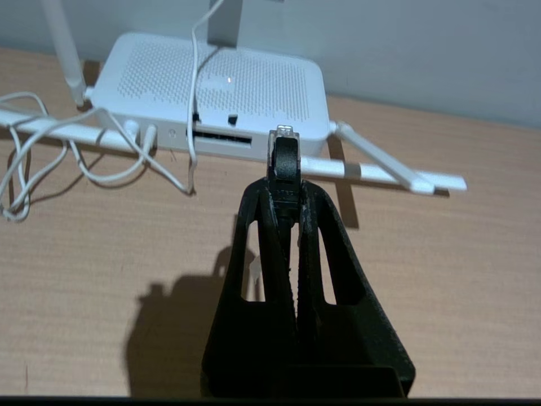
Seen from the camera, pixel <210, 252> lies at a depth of 25.1 cm.
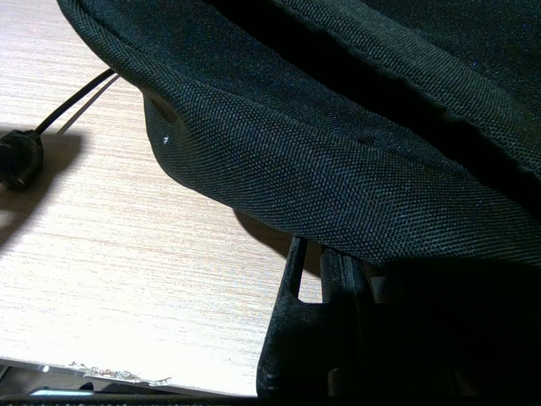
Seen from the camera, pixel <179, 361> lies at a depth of 20.2 cm.
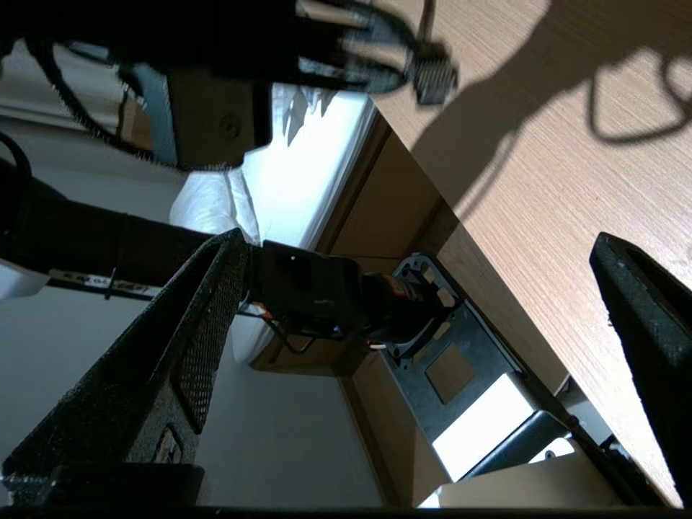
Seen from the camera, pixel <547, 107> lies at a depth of 36.9 cm.
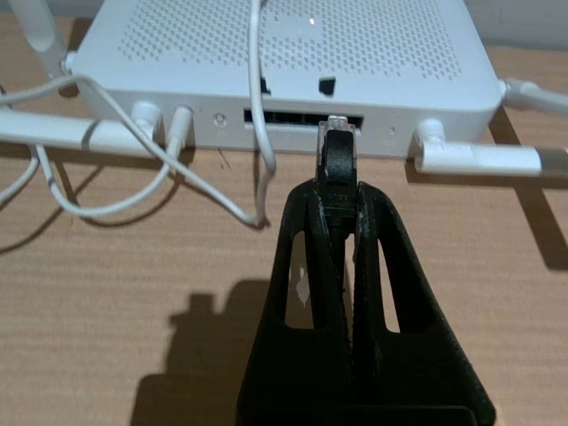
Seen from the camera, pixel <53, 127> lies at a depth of 18.9 cm.
